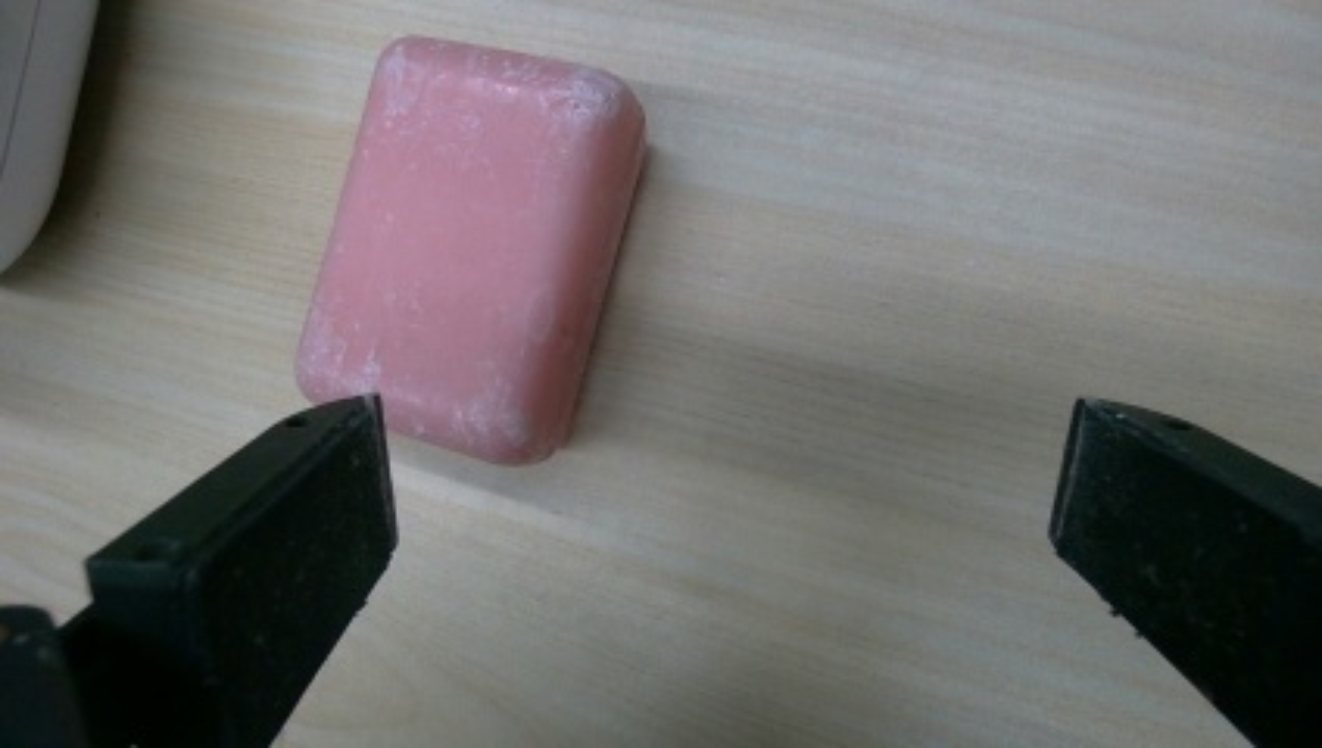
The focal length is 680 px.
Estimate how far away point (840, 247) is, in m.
0.141
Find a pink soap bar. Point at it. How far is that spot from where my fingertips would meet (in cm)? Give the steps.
Where the fingertips would meet: at (713, 413), depth ≈ 11.2 cm
Pink soap bar: at (497, 157), depth ≈ 12.5 cm
Ahead = object depth - fingertip depth = 12.5 - 11.2 = 1.3 cm
Right of the fingertips ≈ -3.9 cm
Down from the fingertips ≈ -4.6 cm
Total distance = sqrt(ahead^2 + right^2 + down^2) = sqrt(1.3^2 + (-3.9)^2 + (-4.6)^2) = 6.2 cm
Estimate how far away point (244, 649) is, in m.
0.061
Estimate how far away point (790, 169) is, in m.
0.144
